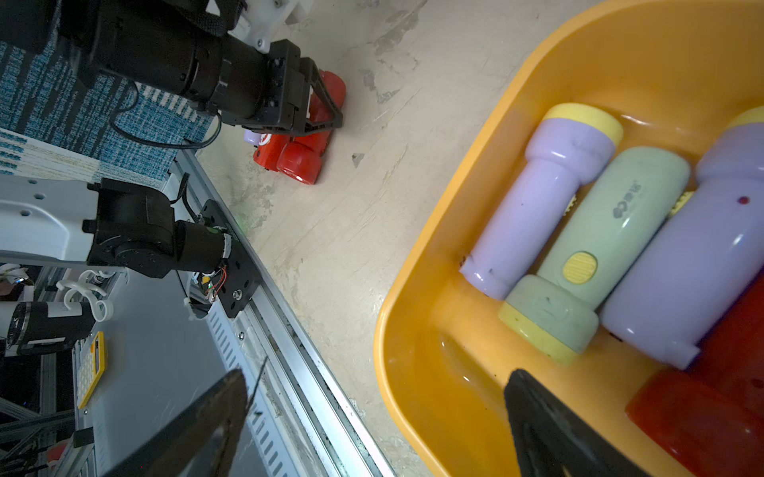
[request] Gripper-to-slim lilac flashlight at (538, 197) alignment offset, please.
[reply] right by 4.0 in; up by 1.3 in
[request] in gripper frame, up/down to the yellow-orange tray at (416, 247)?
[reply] up by 0.3 in
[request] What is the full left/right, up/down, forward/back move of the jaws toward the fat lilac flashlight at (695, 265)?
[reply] right by 5.9 in; up by 0.8 in; forward by 1.9 in
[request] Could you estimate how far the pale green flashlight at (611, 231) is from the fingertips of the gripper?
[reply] 5.8 in
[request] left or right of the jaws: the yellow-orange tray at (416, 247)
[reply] right
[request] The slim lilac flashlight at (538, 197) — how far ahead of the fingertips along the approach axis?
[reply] 4.0 in
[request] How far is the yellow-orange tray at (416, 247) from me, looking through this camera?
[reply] 6.7 in
